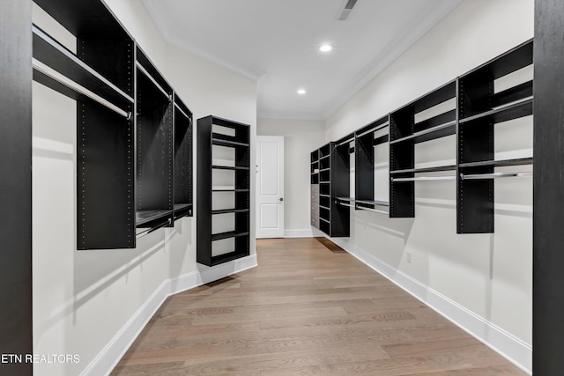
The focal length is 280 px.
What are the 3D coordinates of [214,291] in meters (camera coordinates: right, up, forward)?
(-0.76, -1.17, 3.15)

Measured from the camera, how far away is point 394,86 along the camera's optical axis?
3.48m

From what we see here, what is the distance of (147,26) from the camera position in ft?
8.46

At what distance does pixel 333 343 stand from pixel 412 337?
2.12 ft

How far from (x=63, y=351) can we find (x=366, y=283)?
2.99 metres

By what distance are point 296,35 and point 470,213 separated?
8.39 feet

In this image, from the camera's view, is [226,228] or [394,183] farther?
[226,228]

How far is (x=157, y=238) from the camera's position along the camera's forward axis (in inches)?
106

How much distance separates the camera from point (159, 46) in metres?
2.87

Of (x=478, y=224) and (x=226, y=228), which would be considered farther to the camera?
(x=226, y=228)

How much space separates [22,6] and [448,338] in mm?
2924

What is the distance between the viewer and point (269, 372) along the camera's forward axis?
180 cm

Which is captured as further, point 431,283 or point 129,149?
point 431,283

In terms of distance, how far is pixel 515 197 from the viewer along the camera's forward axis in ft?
6.32

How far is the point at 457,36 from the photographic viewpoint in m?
2.45

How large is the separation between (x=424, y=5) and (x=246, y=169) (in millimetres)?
2584

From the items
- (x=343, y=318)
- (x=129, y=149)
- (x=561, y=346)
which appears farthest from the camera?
(x=343, y=318)

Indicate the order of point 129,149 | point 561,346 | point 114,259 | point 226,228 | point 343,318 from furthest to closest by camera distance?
1. point 226,228
2. point 343,318
3. point 114,259
4. point 129,149
5. point 561,346

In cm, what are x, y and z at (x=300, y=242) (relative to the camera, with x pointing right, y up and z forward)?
(40, -115, 588)

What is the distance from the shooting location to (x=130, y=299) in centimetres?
217

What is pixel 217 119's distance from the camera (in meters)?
3.32

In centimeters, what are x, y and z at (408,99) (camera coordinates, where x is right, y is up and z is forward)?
(143, 100, 316)

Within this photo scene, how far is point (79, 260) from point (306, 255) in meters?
3.69
